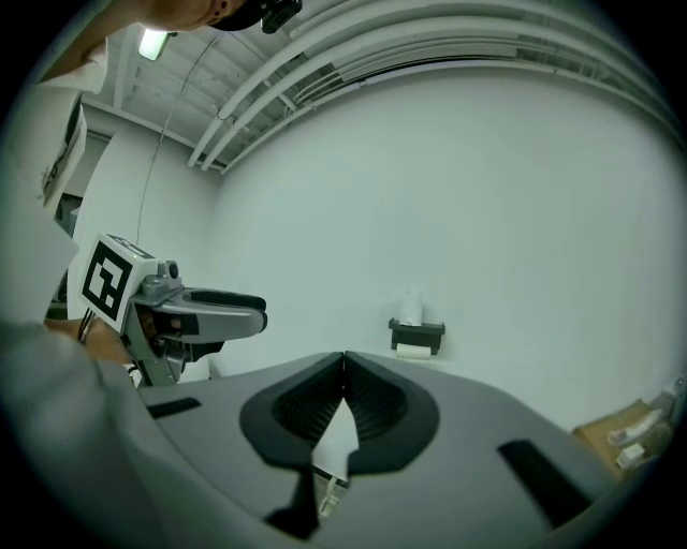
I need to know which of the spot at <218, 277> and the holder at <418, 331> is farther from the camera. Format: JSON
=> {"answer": "spot at <218, 277>"}
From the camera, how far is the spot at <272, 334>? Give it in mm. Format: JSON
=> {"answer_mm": 822}
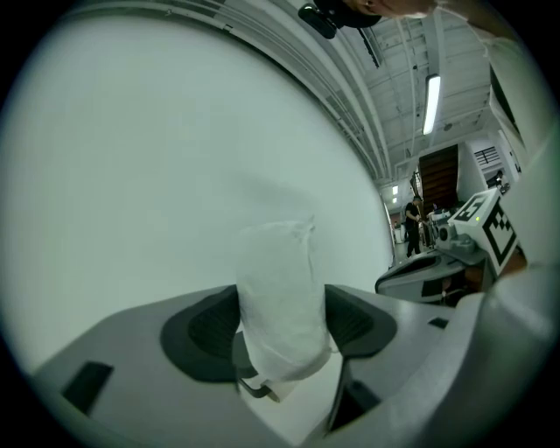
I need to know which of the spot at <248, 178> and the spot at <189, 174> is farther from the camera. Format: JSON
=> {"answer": "spot at <248, 178>"}
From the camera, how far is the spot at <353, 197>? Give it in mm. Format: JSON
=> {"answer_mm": 922}
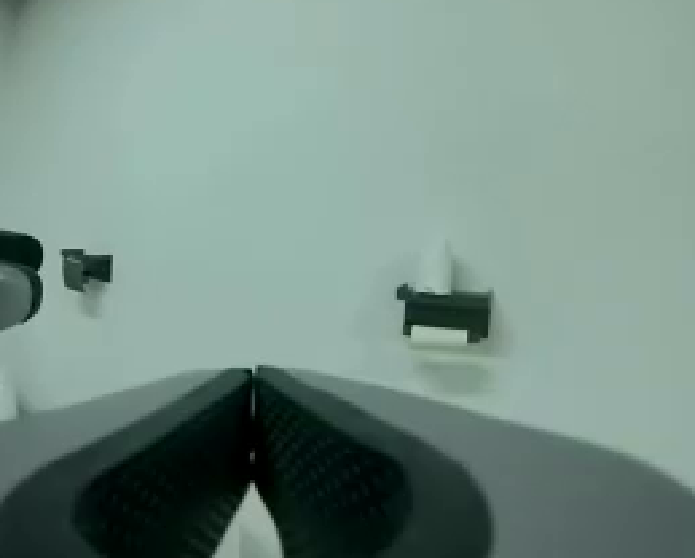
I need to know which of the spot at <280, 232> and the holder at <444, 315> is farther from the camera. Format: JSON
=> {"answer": "spot at <280, 232>"}
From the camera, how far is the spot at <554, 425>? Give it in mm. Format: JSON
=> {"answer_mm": 770}
